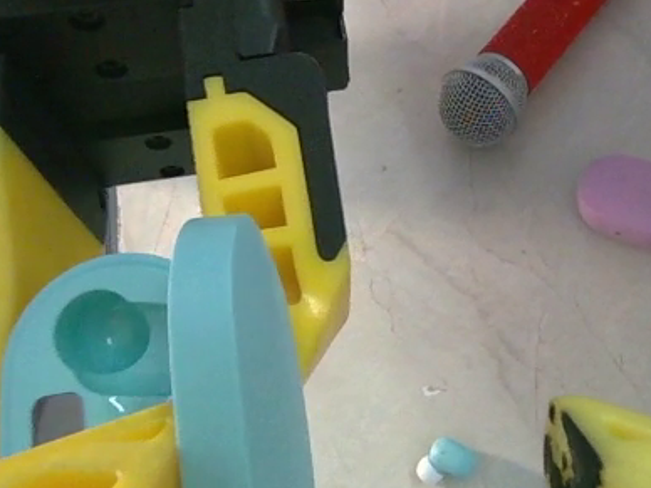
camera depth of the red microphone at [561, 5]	0.374 m
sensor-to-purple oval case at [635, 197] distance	0.321 m
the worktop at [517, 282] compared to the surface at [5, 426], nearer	The surface at [5, 426]
